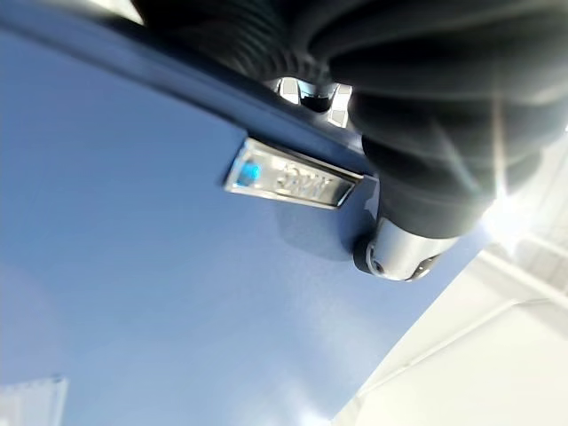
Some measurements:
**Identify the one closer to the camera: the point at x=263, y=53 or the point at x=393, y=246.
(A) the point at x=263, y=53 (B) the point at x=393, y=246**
(A) the point at x=263, y=53

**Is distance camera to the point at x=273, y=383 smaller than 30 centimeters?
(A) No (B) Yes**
(B) Yes

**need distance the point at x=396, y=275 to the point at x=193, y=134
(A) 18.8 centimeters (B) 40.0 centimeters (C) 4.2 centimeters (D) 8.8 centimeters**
(D) 8.8 centimeters

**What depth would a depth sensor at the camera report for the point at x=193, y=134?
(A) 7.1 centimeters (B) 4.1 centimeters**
(A) 7.1 centimeters

